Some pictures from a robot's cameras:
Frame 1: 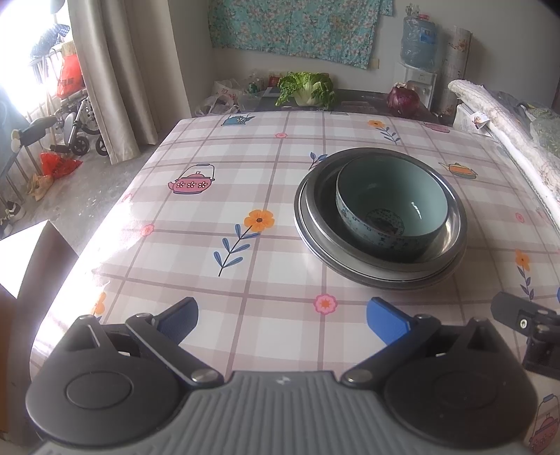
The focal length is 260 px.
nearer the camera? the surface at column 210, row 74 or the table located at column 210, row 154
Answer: The table located at column 210, row 154.
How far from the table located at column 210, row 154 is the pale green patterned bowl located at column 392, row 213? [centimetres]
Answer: 30.6 centimeters.
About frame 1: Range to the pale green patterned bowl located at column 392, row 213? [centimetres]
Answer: 27.0 centimeters.
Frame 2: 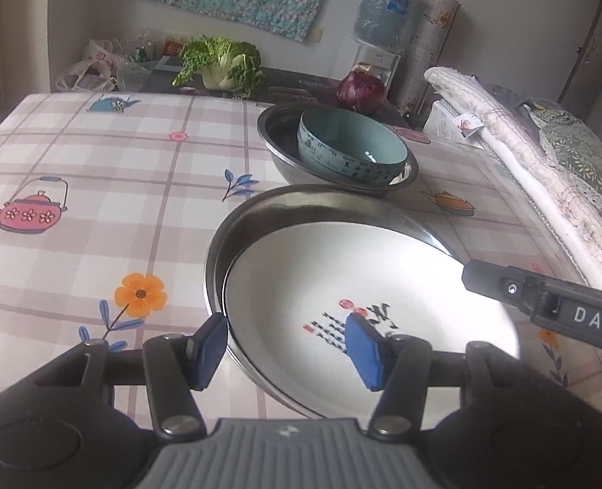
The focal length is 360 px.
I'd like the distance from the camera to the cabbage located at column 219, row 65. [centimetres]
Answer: 55.5 centimeters.
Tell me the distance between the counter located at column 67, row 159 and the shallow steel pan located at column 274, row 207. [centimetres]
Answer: 22.3 centimeters.
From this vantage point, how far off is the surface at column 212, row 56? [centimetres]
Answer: 54.4 centimeters.
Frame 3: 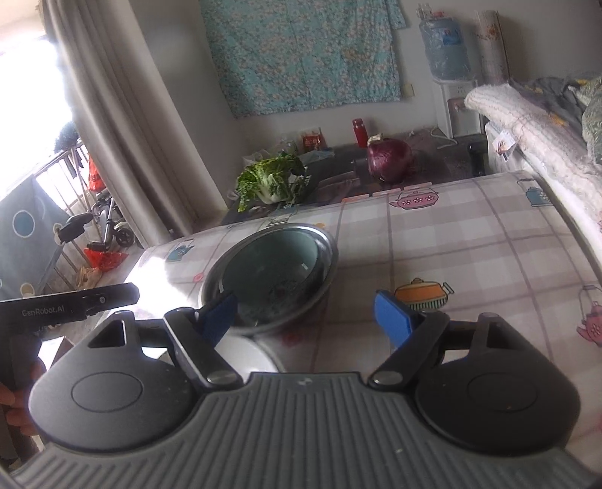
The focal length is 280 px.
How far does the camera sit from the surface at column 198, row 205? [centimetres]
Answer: 181.0 centimeters.
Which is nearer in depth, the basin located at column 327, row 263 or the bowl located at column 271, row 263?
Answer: The basin.
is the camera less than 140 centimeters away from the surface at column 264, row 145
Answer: No.
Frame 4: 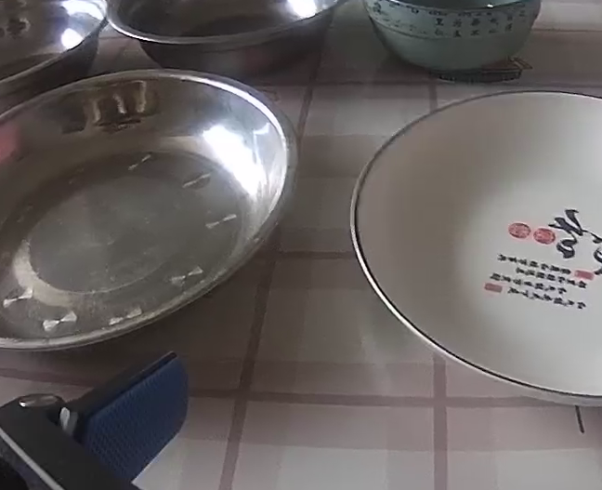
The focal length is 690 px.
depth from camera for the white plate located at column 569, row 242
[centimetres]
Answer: 28.2 centimeters.
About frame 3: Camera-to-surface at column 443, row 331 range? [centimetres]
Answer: 7.6 centimeters.
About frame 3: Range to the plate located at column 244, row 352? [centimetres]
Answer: 23.0 centimeters.
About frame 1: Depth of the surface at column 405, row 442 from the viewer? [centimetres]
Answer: 3.6 centimeters.
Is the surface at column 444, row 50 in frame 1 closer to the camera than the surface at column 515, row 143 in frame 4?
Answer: No.
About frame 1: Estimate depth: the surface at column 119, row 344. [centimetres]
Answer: 7.9 centimeters.
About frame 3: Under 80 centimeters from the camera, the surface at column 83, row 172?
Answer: No.
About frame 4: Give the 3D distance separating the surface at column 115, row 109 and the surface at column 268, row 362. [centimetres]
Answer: 17.6 centimeters.
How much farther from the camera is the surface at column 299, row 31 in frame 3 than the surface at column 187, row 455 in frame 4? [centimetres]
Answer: 128.5 centimeters.
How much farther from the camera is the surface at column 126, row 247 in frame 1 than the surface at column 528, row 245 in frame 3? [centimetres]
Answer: 4.9 centimeters.
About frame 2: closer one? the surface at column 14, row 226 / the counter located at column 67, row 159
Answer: The surface at column 14, row 226.
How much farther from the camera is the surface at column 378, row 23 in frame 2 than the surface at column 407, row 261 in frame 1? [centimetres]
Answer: 138.0 centimeters.
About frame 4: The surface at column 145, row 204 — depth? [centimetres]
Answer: 34.0 centimeters.
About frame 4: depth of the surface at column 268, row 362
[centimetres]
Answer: 26.5 centimeters.
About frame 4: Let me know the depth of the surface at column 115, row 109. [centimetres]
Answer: 36.3 centimeters.
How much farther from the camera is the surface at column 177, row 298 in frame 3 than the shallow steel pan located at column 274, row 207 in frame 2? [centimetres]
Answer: 13.9 centimeters.
